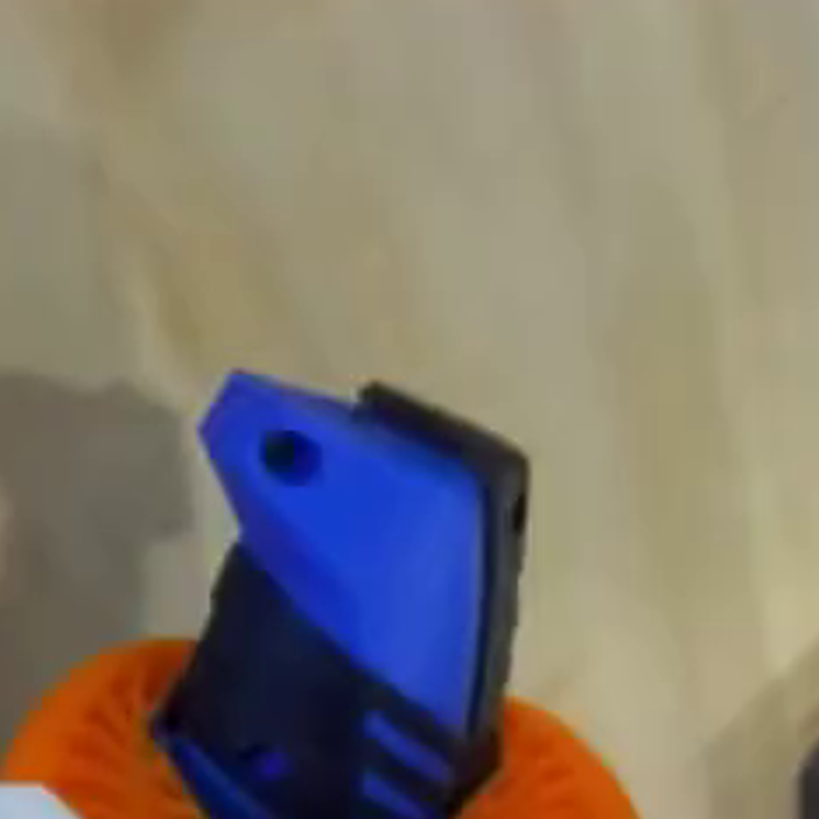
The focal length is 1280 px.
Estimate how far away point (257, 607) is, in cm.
16.8
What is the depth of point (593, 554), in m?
0.347
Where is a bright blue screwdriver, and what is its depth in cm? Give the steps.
Position in the image: (348, 631)
Opposite edges: (166, 701), (495, 751)
Span in the image = sqrt((495 - 166)^2 + (751 - 701)^2) = 333 px
True span: about 4.5 cm
Depth = focal length * true span / span in the image = 1280 * 4.5 / 333 = 17.3 cm
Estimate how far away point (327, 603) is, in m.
0.165
